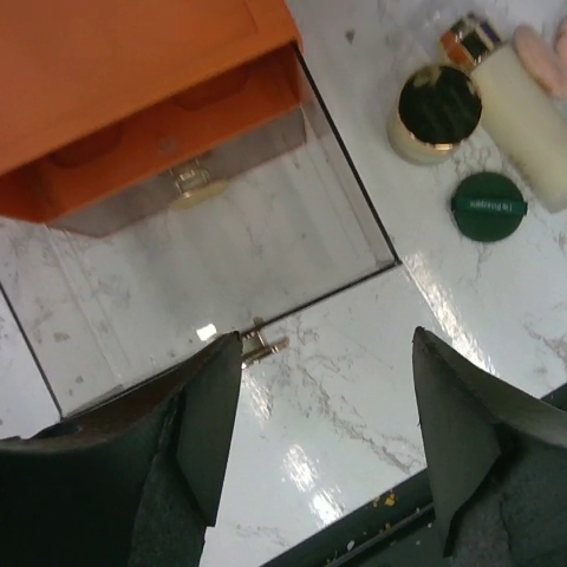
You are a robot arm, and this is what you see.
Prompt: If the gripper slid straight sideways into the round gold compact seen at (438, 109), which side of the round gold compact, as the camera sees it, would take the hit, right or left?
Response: Left

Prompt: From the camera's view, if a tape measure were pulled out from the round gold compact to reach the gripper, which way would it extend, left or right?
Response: Left

